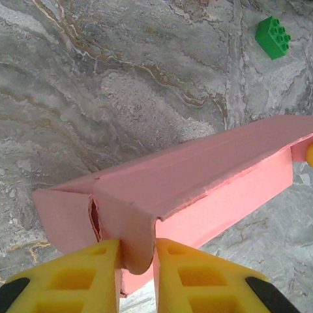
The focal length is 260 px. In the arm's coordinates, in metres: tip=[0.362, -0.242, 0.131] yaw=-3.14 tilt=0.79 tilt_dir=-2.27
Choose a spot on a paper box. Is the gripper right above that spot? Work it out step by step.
Paper box: pixel (195, 182)
Going straight down, the gripper lands at: (136, 253)
Error right in the picture ≈ 0.014 m
Error up in the picture ≈ 0.025 m
Picture right, in the arm's axes = (cos(yaw), sin(yaw)) = (cos(-3.14), sin(-3.14)) = (-1.000, -0.002)
Picture up, in the arm's axes = (-sin(yaw), cos(yaw)) = (0.002, -1.000)
Move = error right × picture right + error up × picture up = 0.014 × (-1.000, -0.002) + 0.025 × (0.002, -1.000) = (-0.014, -0.025) m
Target = tip + move = (0.362, -0.242) + (-0.014, -0.025) = (0.348, -0.267) m
Distance to move = √((-0.014)² + (-0.025)²) = 0.029 m
Lined up (within 0.02 m)? 0.029 ≥ 0.02, so no
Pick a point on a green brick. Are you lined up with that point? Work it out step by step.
Green brick: pixel (273, 36)
Going straight down, the gripper lands at: (136, 253)
Error right in the picture ≈ 0.278 m
Error up in the picture ≈ 0.228 m
Picture right, in the arm's axes = (cos(yaw), sin(yaw)) = (cos(-3.14), sin(-3.14)) = (-1.000, -0.002)
Picture up, in the arm's axes = (-sin(yaw), cos(yaw)) = (0.002, -1.000)
Move = error right × picture right + error up × picture up = 0.278 × (-1.000, -0.002) + 0.228 × (0.002, -1.000) = (-0.278, -0.229) m
Target = tip + move = (0.362, -0.242) + (-0.278, -0.229) = (0.084, -0.471) m
Distance to move = √((-0.278)² + (-0.229)²) = 0.360 m
Lined up (within 0.02 m)? 0.360 ≥ 0.02, so no
